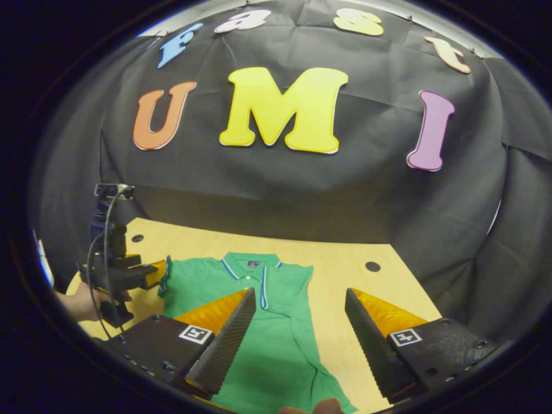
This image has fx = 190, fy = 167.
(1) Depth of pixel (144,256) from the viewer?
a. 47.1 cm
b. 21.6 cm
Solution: a. 47.1 cm
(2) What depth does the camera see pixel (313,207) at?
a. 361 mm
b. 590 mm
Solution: b. 590 mm
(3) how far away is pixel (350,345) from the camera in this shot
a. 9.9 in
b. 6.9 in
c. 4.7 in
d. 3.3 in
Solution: a. 9.9 in
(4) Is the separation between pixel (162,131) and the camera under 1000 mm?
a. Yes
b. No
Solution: a. Yes
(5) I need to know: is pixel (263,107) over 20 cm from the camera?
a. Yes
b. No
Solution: a. Yes
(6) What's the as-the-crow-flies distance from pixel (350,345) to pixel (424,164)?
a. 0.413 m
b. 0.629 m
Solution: b. 0.629 m
